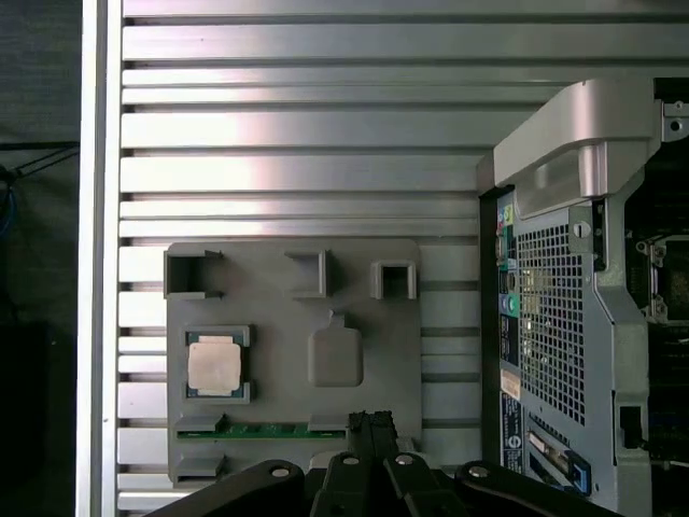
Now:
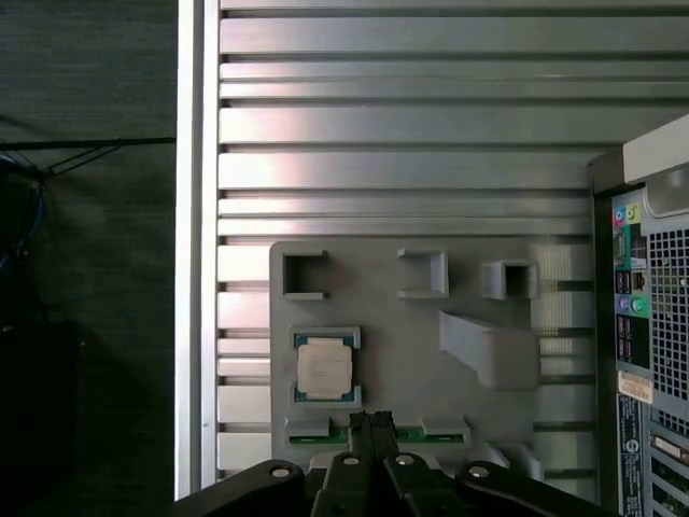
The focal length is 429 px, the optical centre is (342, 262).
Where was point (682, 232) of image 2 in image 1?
[535, 233]
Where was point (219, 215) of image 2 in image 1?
[120, 218]
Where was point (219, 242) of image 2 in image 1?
[121, 244]
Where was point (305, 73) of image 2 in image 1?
[204, 79]
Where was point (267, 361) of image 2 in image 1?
[164, 358]
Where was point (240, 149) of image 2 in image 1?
[144, 153]
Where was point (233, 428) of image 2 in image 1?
[133, 423]
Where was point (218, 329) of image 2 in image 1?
[119, 327]
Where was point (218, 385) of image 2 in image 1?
[118, 381]
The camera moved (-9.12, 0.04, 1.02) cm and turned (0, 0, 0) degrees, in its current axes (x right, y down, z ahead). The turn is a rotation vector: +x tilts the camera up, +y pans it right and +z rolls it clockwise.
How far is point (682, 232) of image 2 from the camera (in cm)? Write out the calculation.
In image 1: (535, 233)
Lens distortion: small
Without the rotation = (535, 233) rotated by (0, 0, 0) degrees = (535, 233)
Disparity in x = 535 - 682 = -147 px
Pixels from centre = 535 - 342 = 193 px
Depth = (focal length × move right - pixels from centre × move ahead) / disparity = (429 × (-9.12) - 193 × 1.02) / (-147) = (-3912.48 - 196.86) / (-147) = -4109.34 / (-147) = 28.0 cm
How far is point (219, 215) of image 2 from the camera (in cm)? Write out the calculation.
In image 1: (120, 218)
Lens distortion: small
Without the rotation = (120, 218) rotated by (0, 0, 0) degrees = (120, 218)
Disparity in x = 120 - 219 = -99 px
Pixels from centre = 120 - 342 = -222 px
Depth = (focal length × move right - pixels from centre × move ahead) / disparity = (429 × (-9.12) - (-222) × 1.02) / (-99) = (-3912.48 - (-226.44)) / (-99) = -3686.04 / (-99) = 37.2 cm
